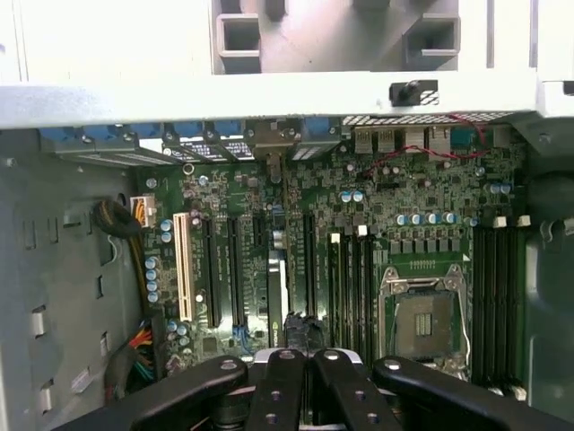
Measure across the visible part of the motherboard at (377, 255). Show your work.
Physical span ≈ 31.8 cm
Edges: (145, 253), (523, 257)
Span in the image = √((523 − 145)² + (257 − 253)²) = 378 px
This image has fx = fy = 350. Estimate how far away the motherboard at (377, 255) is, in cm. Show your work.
Distance from the camera = focal length × physical span ÷ span in the image = 350 × 31.8 ÷ 378 = 29.4 cm
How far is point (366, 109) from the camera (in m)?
0.14
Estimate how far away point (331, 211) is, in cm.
29.1
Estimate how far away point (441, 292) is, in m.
0.30
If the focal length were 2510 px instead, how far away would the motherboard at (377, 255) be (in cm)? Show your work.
Distance from the camera = focal length × physical span ÷ span in the image = 2510 × 31.8 ÷ 378 = 211.2 cm
